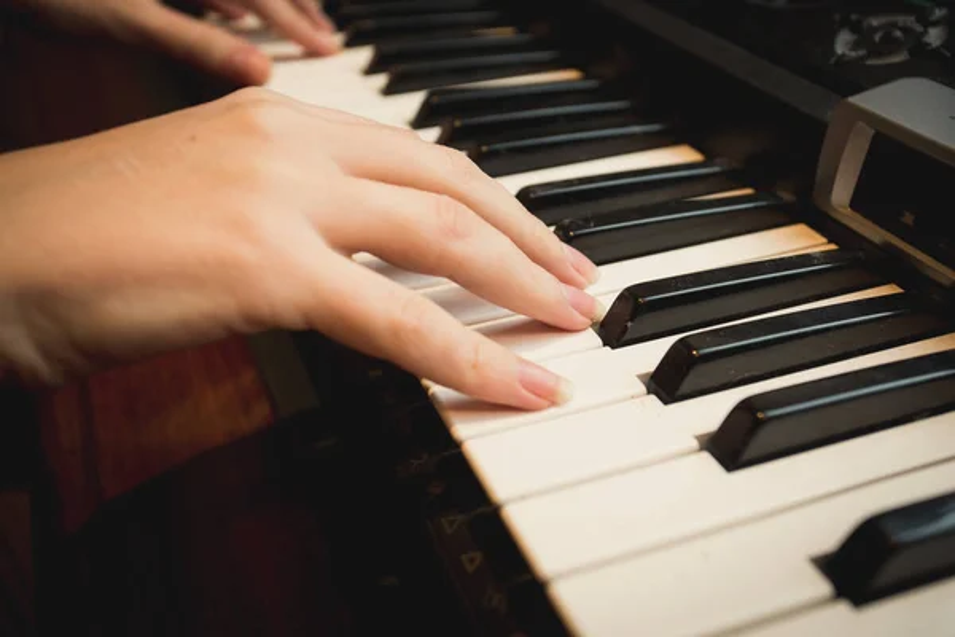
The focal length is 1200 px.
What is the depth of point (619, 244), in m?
0.360
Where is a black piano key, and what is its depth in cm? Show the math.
Position in the image: (788, 344)
Edge pixels: (651, 376), (947, 319)
Span in pixels = √((947 - 651)² + (376 - 319)²) = 301 px
True span ≈ 7.8 cm
Distance from the camera = focal length × true span / span in pixels = 1200 × 7.8 / 301 = 31.1 cm
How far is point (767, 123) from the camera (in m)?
0.378
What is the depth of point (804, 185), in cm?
36.8
